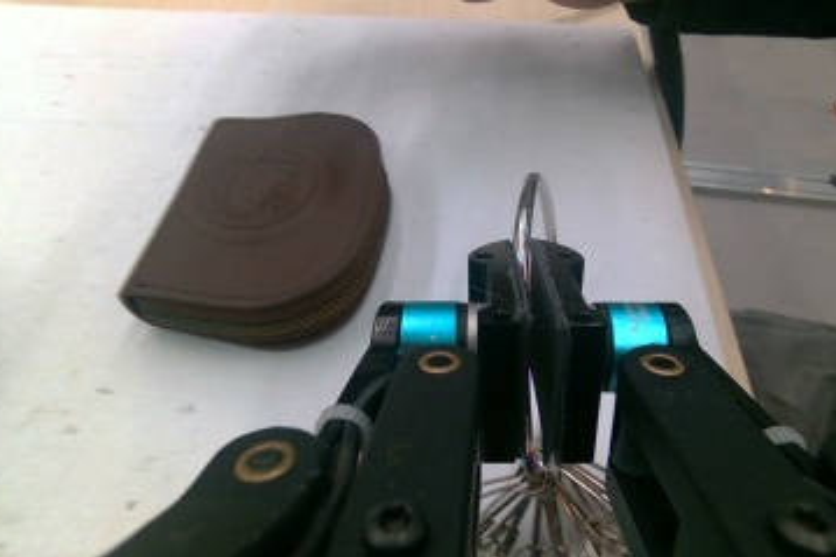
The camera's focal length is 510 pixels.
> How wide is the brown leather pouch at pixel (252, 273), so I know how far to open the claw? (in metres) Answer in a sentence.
The physical width of the brown leather pouch at pixel (252, 273) comes out to 0.086 metres.
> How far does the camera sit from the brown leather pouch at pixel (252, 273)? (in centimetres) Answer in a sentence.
From the lens, the brown leather pouch at pixel (252, 273) is about 17.4 centimetres away.
